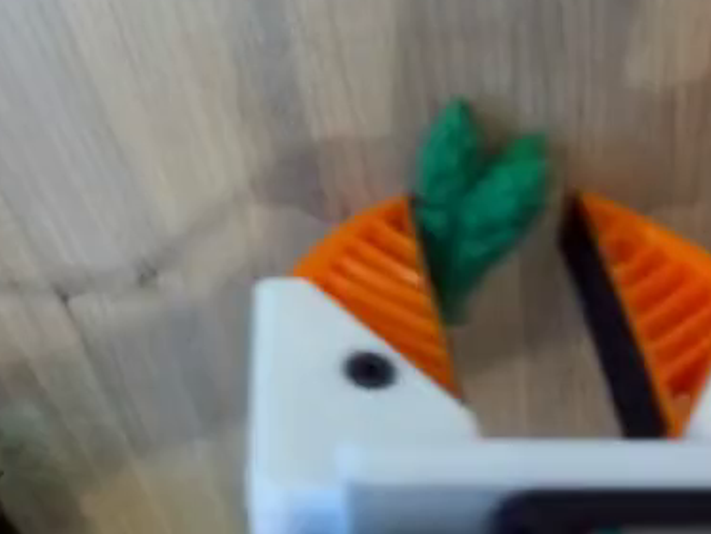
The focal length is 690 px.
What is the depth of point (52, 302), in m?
0.209
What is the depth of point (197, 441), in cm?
24.4
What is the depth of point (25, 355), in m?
0.221
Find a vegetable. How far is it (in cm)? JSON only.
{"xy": [475, 203], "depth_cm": 18.4}
